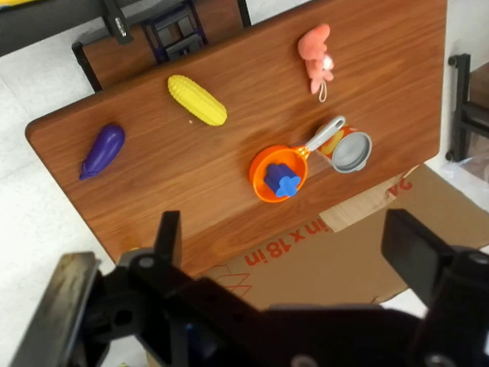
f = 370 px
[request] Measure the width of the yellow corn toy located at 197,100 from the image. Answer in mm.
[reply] ~33 millimeters
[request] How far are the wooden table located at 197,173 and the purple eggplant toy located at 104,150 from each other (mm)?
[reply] ~139 millimeters
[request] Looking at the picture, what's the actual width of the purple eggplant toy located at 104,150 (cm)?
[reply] ~3.1 centimeters
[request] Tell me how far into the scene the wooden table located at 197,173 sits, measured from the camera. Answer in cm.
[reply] ~54.5 centimeters
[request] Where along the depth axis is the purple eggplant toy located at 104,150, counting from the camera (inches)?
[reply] ~18.3 inches
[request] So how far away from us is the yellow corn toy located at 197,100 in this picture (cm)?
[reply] ~45.0 centimeters
